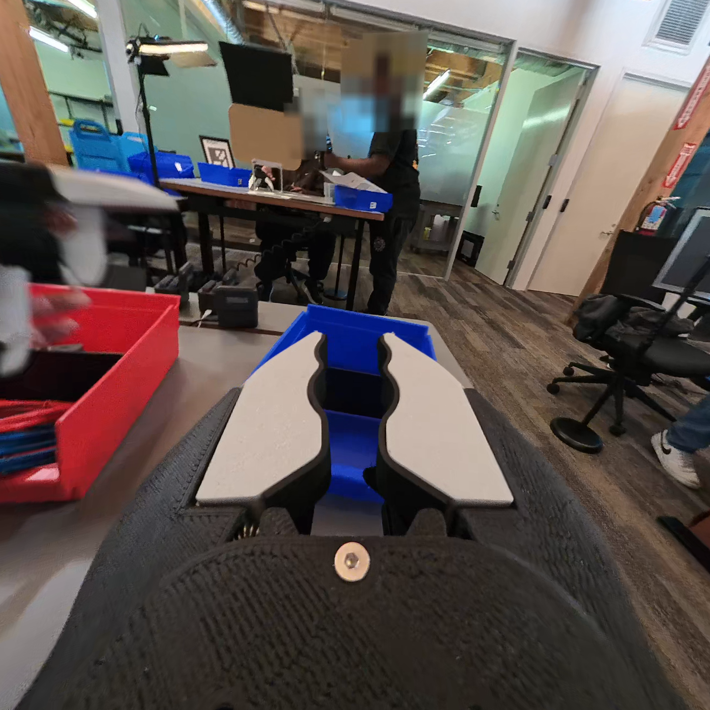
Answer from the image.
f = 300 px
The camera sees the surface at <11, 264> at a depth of 6.7 inches.
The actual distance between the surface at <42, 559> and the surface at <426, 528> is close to 13.6 inches.
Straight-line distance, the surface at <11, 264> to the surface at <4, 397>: 12.1 inches.
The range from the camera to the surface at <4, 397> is 14.0 inches.
